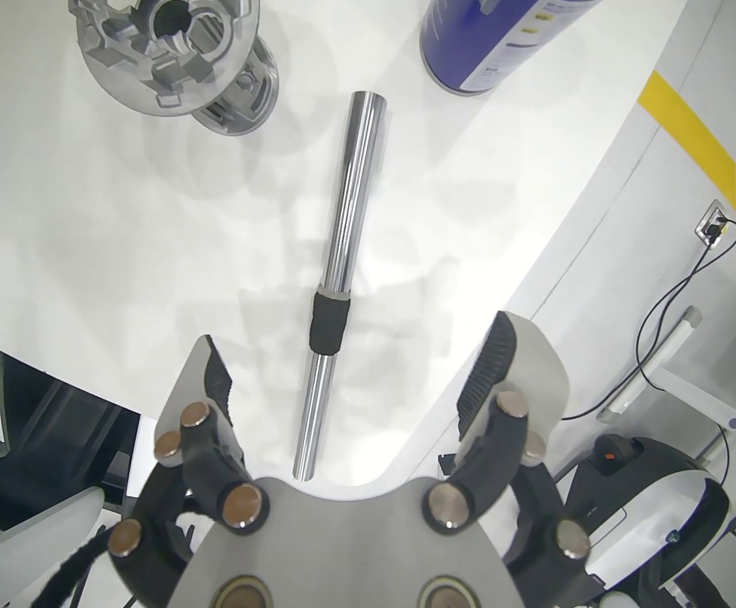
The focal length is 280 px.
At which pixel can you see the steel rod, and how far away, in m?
(339, 253), 0.143 m

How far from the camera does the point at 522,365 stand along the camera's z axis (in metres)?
0.083

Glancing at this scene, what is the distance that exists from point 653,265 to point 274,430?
1.141m

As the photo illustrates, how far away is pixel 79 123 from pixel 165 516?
0.183m

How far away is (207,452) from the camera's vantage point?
0.070m

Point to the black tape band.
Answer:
(329,323)

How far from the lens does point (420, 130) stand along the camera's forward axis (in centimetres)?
13.2

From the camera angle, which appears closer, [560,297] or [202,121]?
[202,121]

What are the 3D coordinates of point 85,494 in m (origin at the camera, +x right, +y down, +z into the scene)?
(-0.526, 0.354, 0.496)

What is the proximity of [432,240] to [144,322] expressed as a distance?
175mm

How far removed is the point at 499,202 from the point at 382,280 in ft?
0.250

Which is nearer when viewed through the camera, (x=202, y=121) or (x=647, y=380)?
(x=202, y=121)

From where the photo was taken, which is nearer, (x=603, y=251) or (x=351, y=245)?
(x=351, y=245)

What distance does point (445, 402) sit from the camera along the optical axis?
867mm

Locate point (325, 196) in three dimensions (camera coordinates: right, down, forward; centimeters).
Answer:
(-1.8, -5.7, 14.2)

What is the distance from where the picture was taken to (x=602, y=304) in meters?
0.808

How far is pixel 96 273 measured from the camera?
152 millimetres

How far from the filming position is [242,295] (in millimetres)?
159

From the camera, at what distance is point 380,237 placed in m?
0.150
